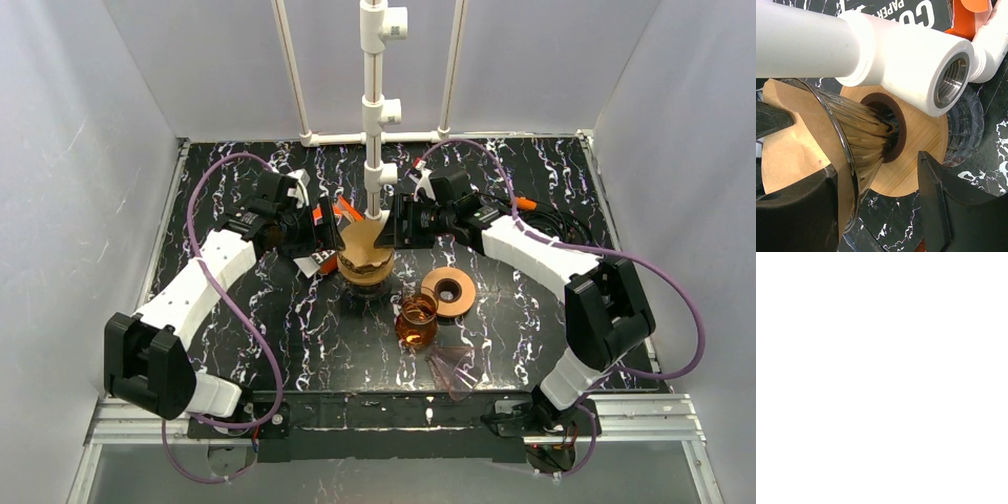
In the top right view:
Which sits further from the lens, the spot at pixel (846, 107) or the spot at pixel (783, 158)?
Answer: The spot at pixel (783, 158)
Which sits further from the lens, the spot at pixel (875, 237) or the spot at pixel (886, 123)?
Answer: The spot at pixel (875, 237)
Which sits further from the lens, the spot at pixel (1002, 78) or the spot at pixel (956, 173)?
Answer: The spot at pixel (956, 173)
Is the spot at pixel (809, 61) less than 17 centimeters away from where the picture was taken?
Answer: Yes
